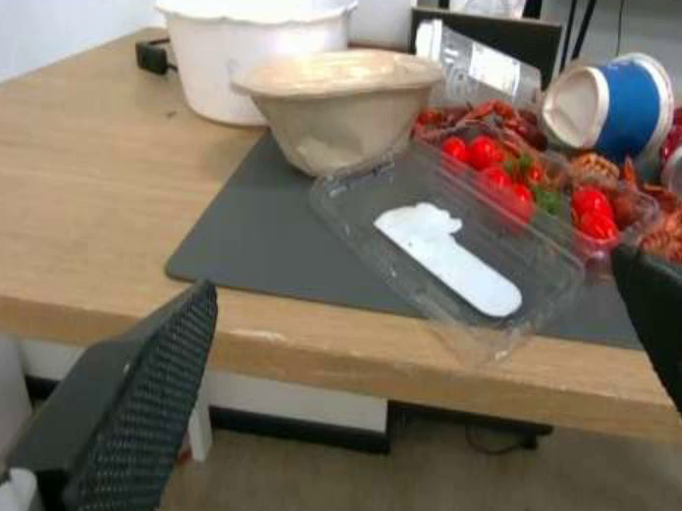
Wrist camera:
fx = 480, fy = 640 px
The image puts pixel (152, 437) at a depth of 92 millimetres.
In the depth comparison of pixel (97, 427) and pixel (204, 139), the closer one is pixel (97, 427).
The estimated depth of pixel (124, 62) from the camera is 672 millimetres.
Of pixel (139, 481) and pixel (224, 417), the camera is closer to pixel (139, 481).
Straight-line distance, pixel (224, 417) to pixel (477, 272): 978 millimetres.
The distance of pixel (124, 62) from pixel (97, 427) is about 686 millimetres.
The estimated depth of pixel (477, 272) from the camera is 306 millimetres.
As the crow flies, pixel (152, 437) to pixel (139, 481) is 6 millimetres.
